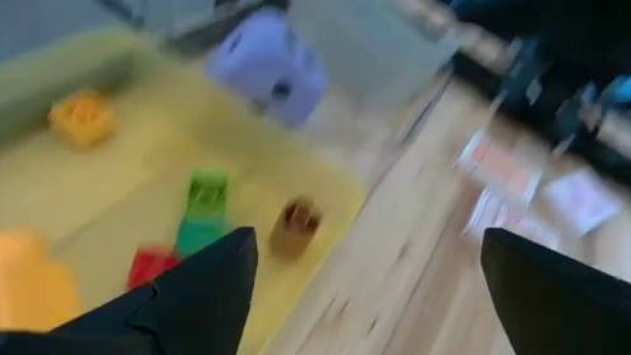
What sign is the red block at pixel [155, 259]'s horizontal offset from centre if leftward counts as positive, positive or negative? positive
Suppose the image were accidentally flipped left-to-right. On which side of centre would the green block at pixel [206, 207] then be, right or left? right
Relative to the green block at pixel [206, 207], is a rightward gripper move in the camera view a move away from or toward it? away from
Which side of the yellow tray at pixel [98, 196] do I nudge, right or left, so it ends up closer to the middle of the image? left
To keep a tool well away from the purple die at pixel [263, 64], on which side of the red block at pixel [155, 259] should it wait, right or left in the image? left
